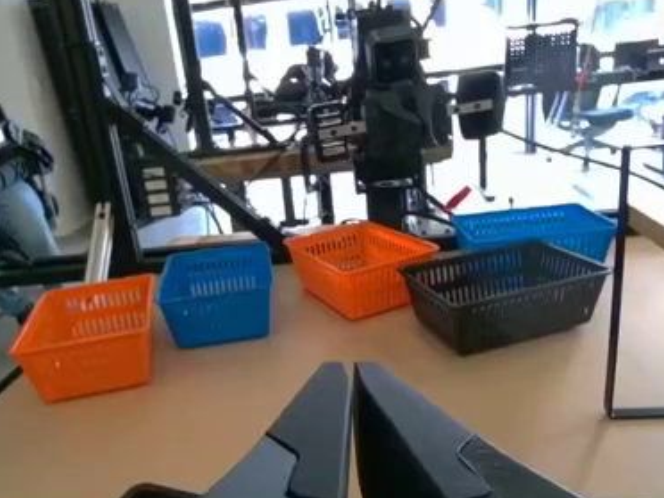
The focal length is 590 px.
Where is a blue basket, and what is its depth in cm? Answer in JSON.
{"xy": [220, 309], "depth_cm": 54.6}
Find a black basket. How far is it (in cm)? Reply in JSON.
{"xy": [497, 297], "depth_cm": 47.2}
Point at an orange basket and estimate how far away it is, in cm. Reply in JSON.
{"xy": [370, 245], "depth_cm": 69.3}
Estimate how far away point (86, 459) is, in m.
0.41
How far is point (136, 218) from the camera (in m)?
0.80
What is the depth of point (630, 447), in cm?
36.3
